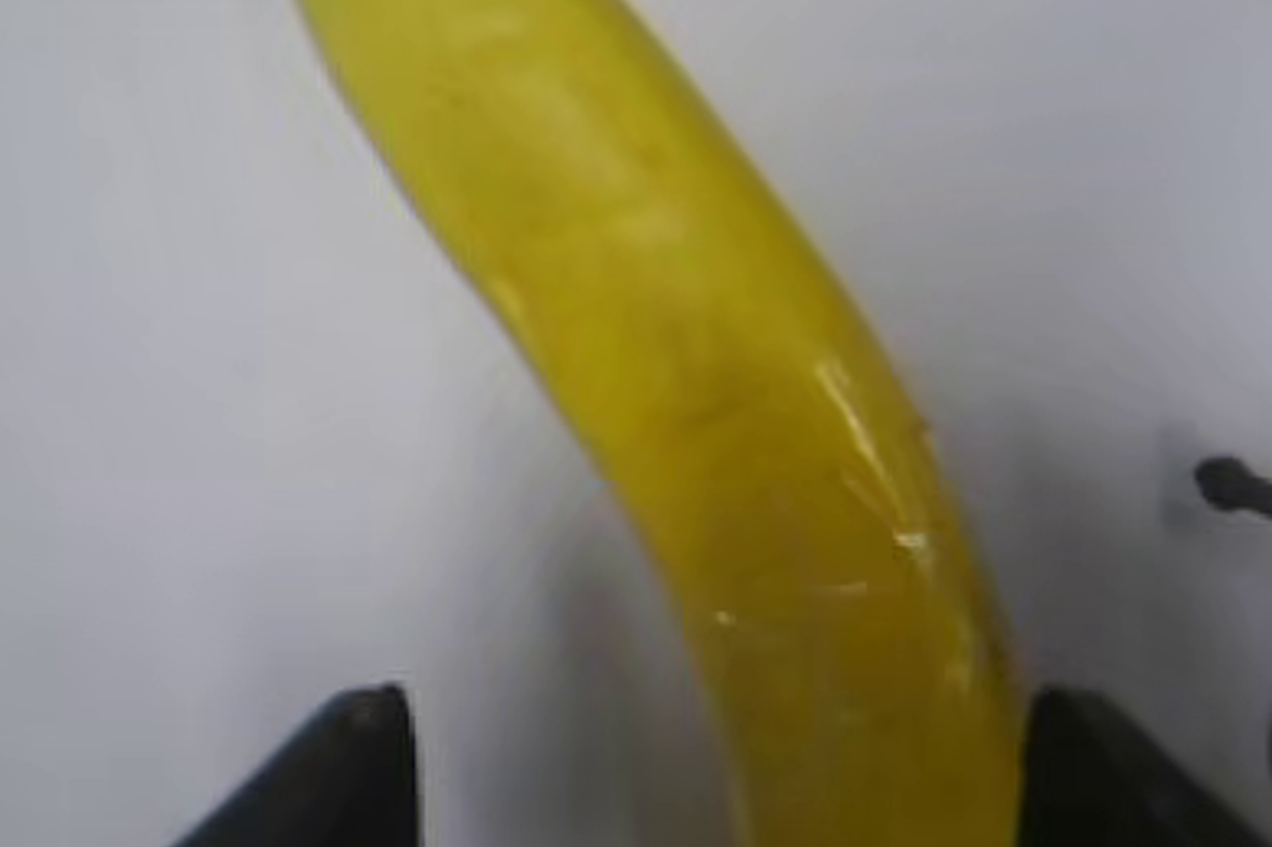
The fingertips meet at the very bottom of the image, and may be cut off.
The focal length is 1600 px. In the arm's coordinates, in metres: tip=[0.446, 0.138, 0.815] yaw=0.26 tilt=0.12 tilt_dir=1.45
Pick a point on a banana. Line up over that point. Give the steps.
Banana: at (685, 397)
Where the gripper would land: (710, 717)
Offset right in the image ~ -0.002 m
Offset up in the image ~ 0.026 m
Image right, in the arm's axes = (cos(yaw), sin(yaw)) = (cos(0.26), sin(0.26)) = (0.966, 0.257)
Image up, in the arm's axes = (-sin(yaw), cos(yaw)) = (-0.257, 0.966)
Move = offset right * image right + offset up * image up = -0.002 * (0.966, 0.257) + 0.026 * (-0.257, 0.966) = (-0.009, 0.025) m
Target = tip + move = (0.446, 0.138) + (-0.009, 0.025) = (0.437, 0.163) m
Distance to move = sqrt((-0.009)**2 + 0.025**2) = 0.027 m
Lined up before moving (within 0.02 m)? 0.027 >= 0.02, so no
